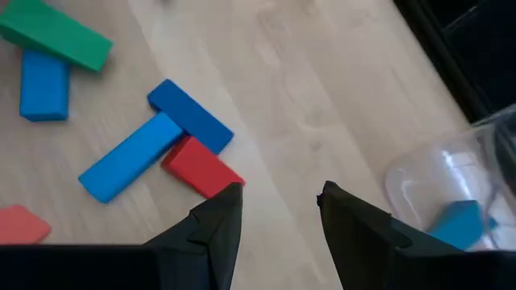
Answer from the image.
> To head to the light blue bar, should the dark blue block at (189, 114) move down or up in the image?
down
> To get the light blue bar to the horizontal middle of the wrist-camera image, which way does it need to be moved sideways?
right
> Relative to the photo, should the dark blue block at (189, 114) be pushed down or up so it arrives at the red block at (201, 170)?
down
